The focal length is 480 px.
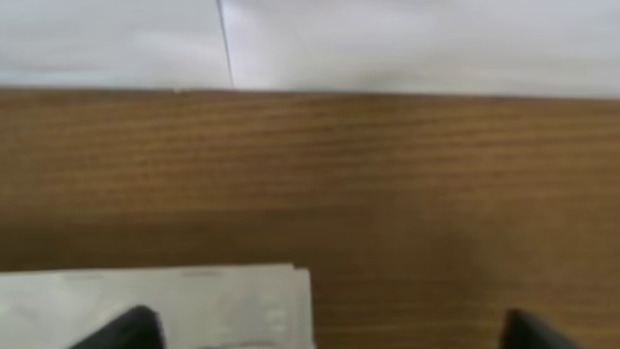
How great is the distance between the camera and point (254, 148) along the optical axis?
261mm

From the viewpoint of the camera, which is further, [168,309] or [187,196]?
[187,196]

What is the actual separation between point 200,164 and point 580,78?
21.9 cm

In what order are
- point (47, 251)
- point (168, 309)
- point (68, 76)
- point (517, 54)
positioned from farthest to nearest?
point (68, 76) → point (517, 54) → point (47, 251) → point (168, 309)

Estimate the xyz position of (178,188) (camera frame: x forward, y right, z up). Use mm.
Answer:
(247, -67, -8)

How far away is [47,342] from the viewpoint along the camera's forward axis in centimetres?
11.9

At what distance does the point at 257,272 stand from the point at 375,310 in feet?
0.336

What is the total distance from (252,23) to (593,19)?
0.171 metres

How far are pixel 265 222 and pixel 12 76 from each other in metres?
0.173

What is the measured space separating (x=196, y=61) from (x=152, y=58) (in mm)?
23

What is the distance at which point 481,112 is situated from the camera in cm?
27.5

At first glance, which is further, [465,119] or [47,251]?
[465,119]

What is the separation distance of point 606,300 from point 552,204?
0.053 m

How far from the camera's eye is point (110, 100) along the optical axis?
27.8 centimetres

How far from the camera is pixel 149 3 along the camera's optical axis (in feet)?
0.767

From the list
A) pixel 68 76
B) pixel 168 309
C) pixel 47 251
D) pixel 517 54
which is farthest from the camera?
pixel 68 76

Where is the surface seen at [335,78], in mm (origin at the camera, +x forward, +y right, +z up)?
(272, 15, 54)

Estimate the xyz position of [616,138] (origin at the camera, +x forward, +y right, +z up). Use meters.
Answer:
(0.265, 0.176, 0.021)

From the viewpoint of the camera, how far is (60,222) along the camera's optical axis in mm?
237

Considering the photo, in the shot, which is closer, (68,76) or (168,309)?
(168,309)

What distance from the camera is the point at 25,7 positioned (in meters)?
0.239

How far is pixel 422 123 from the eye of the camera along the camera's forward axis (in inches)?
10.65

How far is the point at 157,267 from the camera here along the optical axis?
0.735ft
